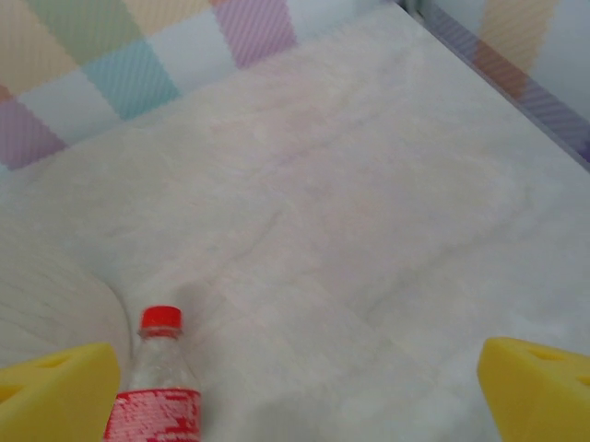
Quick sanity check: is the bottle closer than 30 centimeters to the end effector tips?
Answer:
Yes
